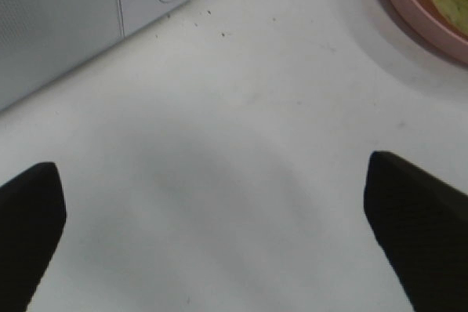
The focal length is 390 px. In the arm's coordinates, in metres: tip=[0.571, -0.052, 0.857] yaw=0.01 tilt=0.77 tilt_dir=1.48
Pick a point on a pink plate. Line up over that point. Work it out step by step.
Pink plate: pixel (411, 1)
Where the gripper would land: (188, 240)
Gap right in the image ≈ 0.167 m
Gap up in the image ≈ 0.179 m
Image right, in the arm's axes = (cos(yaw), sin(yaw)) = (cos(0.01), sin(0.01)) = (1.000, 0.010)
Image up, in the arm's axes = (-sin(yaw), cos(yaw)) = (-0.010, 1.000)
Move = gap right × image right + gap up × image up = 0.167 × (1.000, 0.010) + 0.179 × (-0.010, 1.000) = (0.165, 0.181) m
Goal = tip + move = (0.571, -0.052) + (0.165, 0.181) = (0.736, 0.129) m
Length of the move = √(0.165² + 0.181²) = 0.245 m
Already lined up (within 0.02 m)? 0.245 ≥ 0.02, so no
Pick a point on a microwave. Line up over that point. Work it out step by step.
Microwave: pixel (52, 0)
Where the gripper would land: (188, 240)
Gap right in the image ≈ -0.081 m
Gap up in the image ≈ 0.113 m
Image right, in the arm's axes = (cos(yaw), sin(yaw)) = (cos(0.01), sin(0.01)) = (1.000, 0.010)
Image up, in the arm's axes = (-sin(yaw), cos(yaw)) = (-0.010, 1.000)
Move = gap right × image right + gap up × image up = -0.081 × (1.000, 0.010) + 0.113 × (-0.010, 1.000) = (-0.082, 0.112) m
Goal = tip + move = (0.571, -0.052) + (-0.082, 0.112) = (0.489, 0.060) m
Length of the move = √((-0.082)² + 0.112²) = 0.139 m
Already lined up (within 0.02 m)? 0.139 ≥ 0.02, so no
